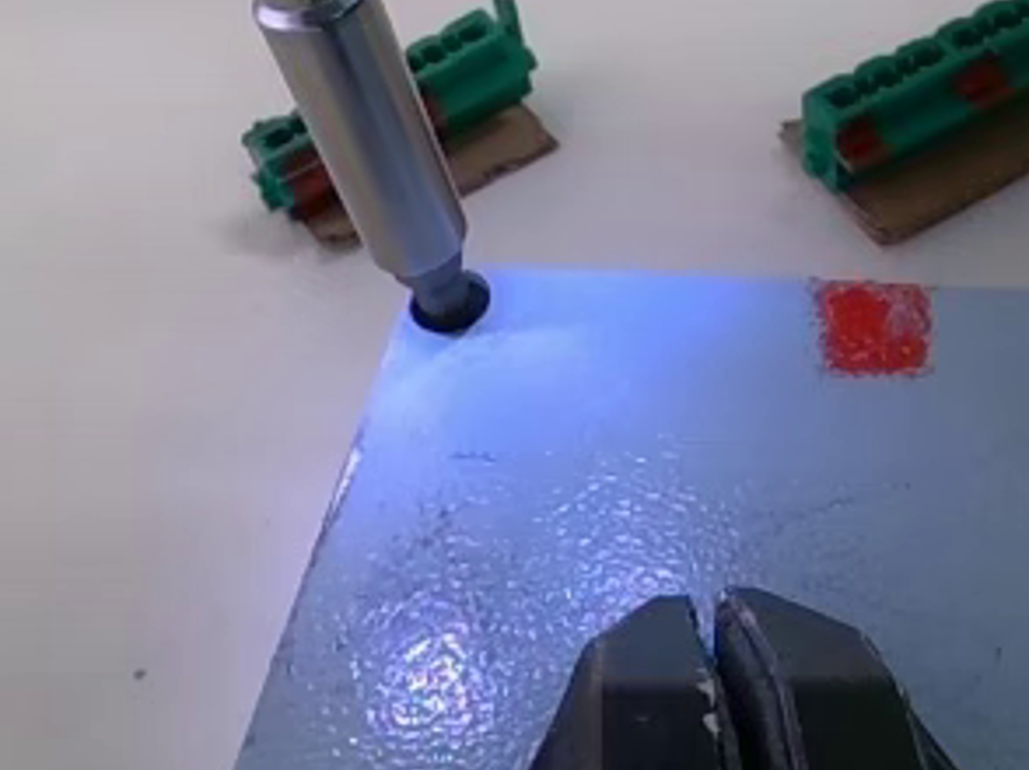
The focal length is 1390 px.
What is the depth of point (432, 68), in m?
0.217
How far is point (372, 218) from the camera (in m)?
0.123
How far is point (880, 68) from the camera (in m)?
0.202
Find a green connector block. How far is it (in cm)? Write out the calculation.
Position in the image: (880, 113)
Edges: (933, 33), (976, 117)
Span in pixels = sqrt((976 - 933)**2 + (117 - 33)**2) = 94 px
True span ~ 1.4 cm
Depth = focal length * true span / span in pixels = 1390 * 1.4 / 94 = 20.7 cm
